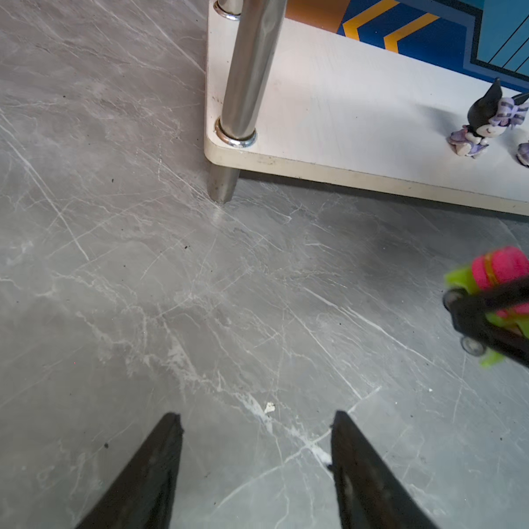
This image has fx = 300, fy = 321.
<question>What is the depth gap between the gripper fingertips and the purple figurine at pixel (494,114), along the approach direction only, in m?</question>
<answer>0.213 m</answer>
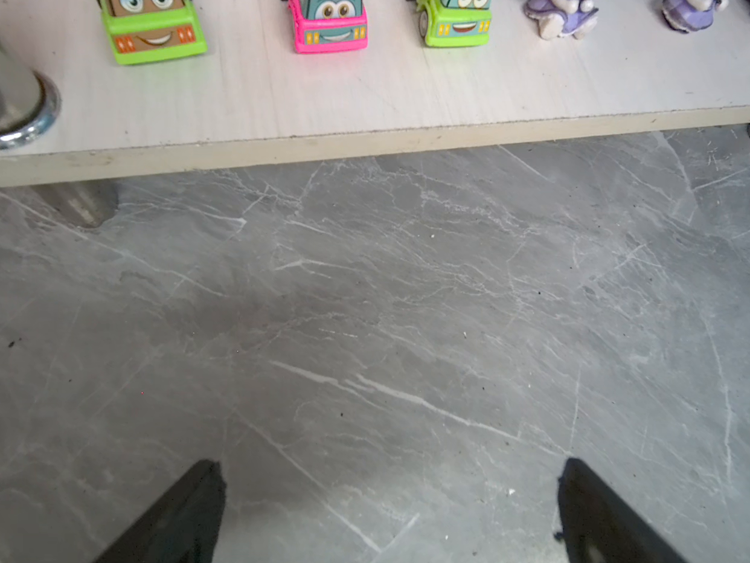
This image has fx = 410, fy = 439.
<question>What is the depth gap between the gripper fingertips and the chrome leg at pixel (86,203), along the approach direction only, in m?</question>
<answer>0.101 m</answer>
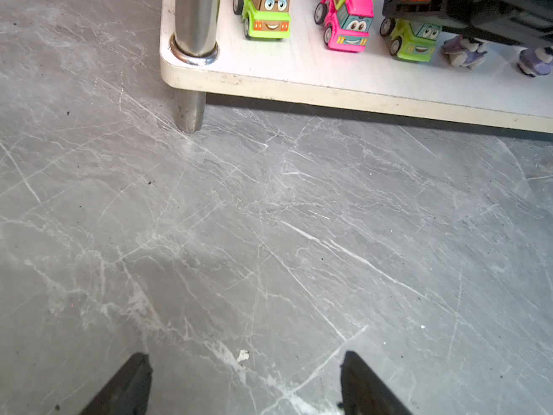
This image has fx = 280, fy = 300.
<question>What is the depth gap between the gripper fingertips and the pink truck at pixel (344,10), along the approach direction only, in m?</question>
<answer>0.167 m</answer>
